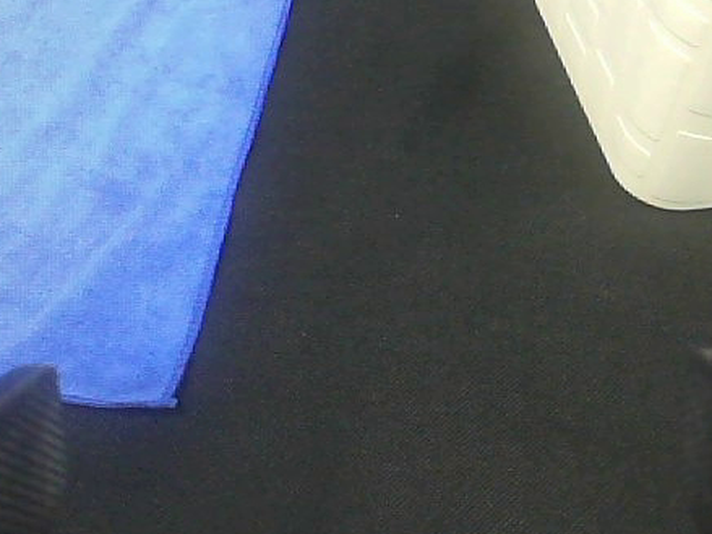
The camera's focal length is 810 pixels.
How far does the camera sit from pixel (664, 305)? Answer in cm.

41.0 centimetres

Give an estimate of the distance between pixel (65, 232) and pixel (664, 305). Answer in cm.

31.0 centimetres

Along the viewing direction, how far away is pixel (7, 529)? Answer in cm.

10.5 centimetres

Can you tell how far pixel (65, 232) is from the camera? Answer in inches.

16.9 inches

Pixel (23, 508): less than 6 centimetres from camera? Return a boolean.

false

